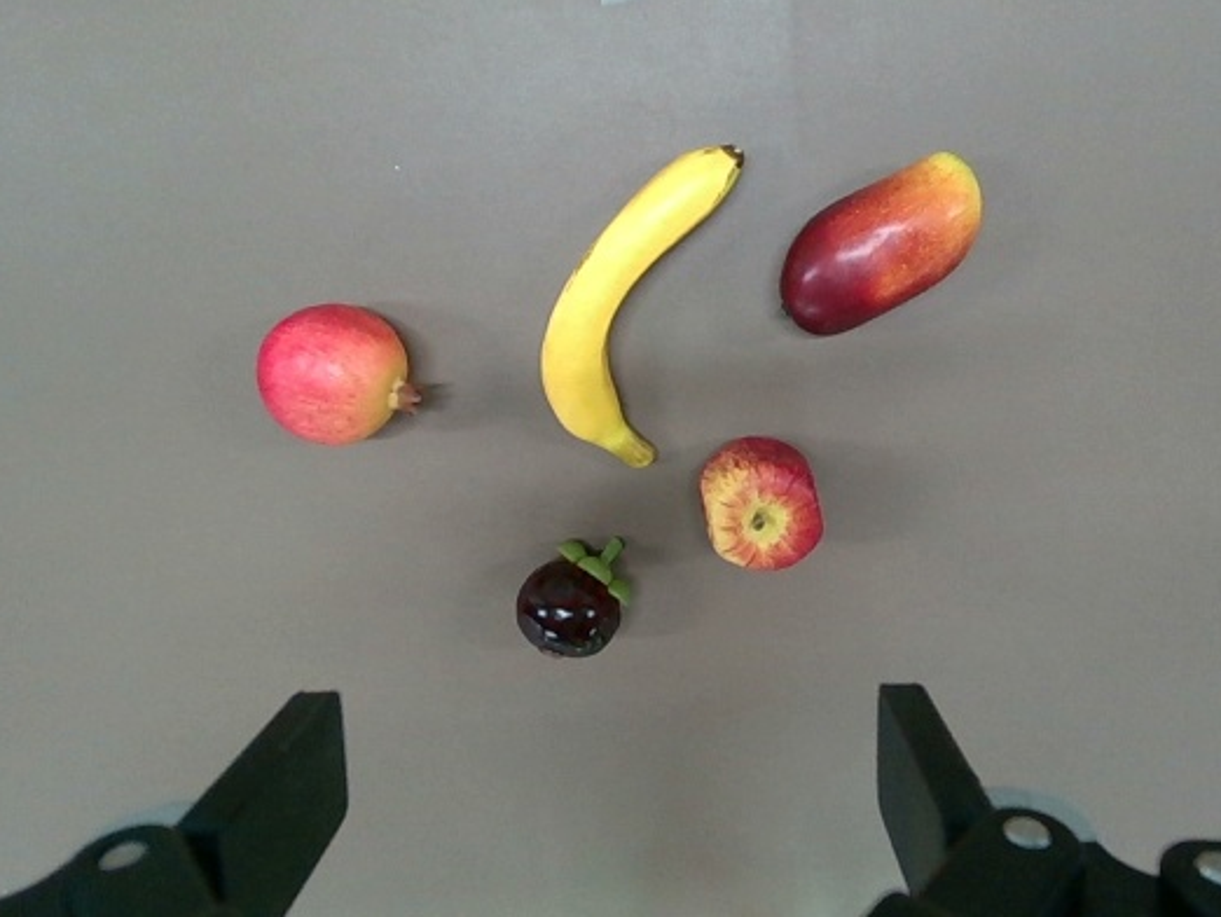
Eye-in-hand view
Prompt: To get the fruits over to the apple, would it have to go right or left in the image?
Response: Right.

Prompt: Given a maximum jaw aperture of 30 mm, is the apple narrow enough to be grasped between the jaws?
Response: No.

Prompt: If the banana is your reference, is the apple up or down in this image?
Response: Down.

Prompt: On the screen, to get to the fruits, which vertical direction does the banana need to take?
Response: Down.

